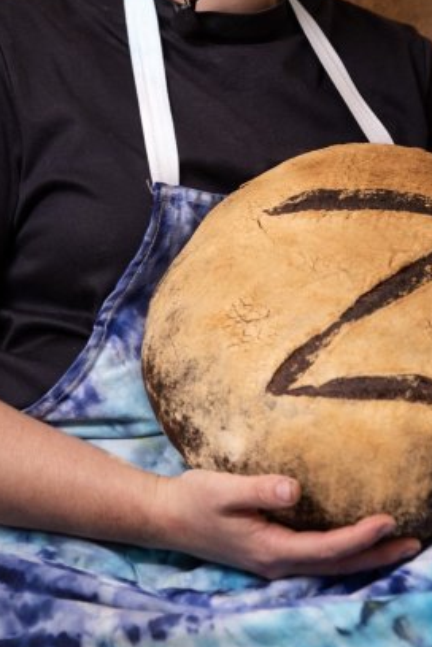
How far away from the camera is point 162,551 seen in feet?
3.97

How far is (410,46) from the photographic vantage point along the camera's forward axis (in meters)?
1.69

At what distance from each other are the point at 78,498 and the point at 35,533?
0.27 feet

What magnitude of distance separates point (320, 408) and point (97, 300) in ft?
1.29

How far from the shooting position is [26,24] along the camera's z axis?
140 centimetres

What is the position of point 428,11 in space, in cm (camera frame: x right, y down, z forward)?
(31, -45, 191)

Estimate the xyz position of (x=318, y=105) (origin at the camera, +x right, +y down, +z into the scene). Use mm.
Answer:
(118, -251, 1524)

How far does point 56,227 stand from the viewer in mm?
1341

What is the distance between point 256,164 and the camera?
4.72 feet

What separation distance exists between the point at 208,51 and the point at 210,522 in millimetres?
614

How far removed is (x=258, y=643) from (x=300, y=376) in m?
0.21

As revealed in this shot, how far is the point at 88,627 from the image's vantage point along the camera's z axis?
1.08m

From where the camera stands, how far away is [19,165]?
135cm

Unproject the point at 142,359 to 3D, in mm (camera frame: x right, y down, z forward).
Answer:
(-66, 32, 1207)

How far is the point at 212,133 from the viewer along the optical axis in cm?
143

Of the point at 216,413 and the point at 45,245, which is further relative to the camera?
the point at 45,245

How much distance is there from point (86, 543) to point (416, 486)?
1.06 feet

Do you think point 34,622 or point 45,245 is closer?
point 34,622

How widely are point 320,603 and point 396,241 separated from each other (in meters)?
0.29

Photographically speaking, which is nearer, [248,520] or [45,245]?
[248,520]

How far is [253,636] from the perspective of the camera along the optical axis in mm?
1047
